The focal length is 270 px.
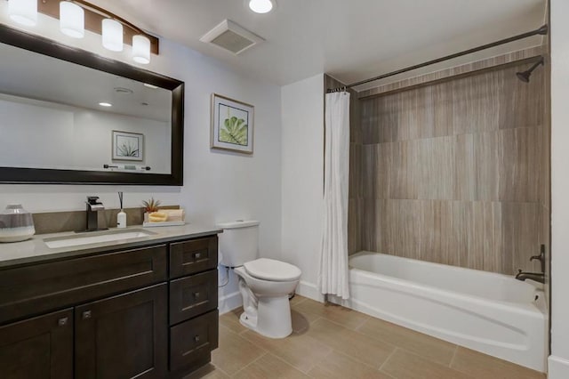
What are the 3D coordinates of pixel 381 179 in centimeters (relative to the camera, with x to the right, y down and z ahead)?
(108, -11, 298)

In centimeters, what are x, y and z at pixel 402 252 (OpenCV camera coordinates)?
(125, 67, 283)

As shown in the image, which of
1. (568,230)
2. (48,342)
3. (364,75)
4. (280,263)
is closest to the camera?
(48,342)

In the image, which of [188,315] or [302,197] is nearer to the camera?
[188,315]

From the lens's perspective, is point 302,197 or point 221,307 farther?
point 302,197

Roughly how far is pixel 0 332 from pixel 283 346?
150 centimetres

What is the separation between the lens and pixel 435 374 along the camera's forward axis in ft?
5.28

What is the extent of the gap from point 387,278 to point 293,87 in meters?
2.08

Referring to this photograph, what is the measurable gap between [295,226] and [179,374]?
1.64 meters

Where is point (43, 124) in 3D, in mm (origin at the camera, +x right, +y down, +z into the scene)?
(-1342, -358, 1485)

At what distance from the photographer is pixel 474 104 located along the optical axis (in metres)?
2.41

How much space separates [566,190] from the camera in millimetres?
1467

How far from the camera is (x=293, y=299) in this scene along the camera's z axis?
2678 mm

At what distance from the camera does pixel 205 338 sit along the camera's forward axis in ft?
5.29

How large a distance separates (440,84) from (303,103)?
4.38 ft

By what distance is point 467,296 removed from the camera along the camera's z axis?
191cm

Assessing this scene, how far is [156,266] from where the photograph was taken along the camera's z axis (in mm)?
1401

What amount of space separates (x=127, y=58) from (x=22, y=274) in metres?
1.44

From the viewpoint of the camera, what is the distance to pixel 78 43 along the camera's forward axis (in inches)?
63.3

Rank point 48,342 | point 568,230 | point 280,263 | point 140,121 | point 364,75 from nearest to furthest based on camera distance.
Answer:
point 48,342, point 568,230, point 140,121, point 280,263, point 364,75

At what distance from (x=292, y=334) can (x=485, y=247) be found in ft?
6.05

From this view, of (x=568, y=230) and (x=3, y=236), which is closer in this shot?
(x=3, y=236)

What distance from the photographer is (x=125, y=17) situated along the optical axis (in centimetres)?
173
